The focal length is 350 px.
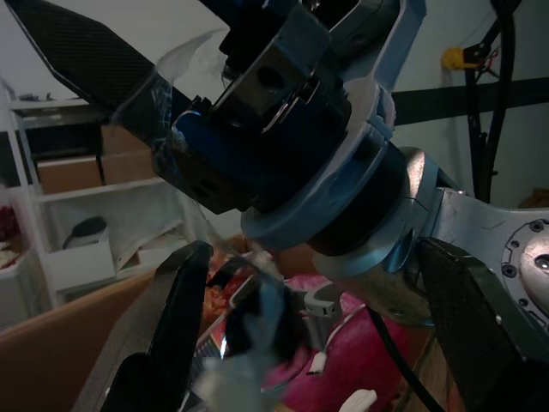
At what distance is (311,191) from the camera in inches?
3.97

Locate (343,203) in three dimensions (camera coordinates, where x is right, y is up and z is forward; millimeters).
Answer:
(20, 0, 106)

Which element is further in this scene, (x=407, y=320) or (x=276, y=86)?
(x=407, y=320)

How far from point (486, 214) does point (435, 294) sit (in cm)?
6.8

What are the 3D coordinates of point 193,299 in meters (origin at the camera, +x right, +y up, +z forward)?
(-0.022, -0.025, 0.090)

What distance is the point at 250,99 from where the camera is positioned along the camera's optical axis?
0.087 metres

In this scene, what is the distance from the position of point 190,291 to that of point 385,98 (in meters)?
0.084

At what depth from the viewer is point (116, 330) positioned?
0.072 meters

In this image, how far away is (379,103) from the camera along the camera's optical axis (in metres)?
0.109

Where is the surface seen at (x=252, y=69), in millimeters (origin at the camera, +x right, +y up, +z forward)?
(-6, 31, 81)

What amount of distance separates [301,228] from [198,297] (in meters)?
0.037

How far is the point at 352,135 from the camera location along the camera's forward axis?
10.2 centimetres

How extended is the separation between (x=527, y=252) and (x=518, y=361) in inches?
3.85

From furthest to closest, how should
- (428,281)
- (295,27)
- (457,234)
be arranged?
(457,234), (428,281), (295,27)

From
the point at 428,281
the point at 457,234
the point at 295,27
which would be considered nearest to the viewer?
the point at 295,27

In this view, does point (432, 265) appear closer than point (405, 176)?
Yes

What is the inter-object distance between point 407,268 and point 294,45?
92mm

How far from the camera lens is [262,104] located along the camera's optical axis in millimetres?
87

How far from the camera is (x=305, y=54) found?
7.9cm

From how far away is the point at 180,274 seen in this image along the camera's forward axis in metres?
0.084

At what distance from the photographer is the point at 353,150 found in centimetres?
10.1

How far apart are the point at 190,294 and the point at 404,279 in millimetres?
84

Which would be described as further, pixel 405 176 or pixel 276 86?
pixel 405 176
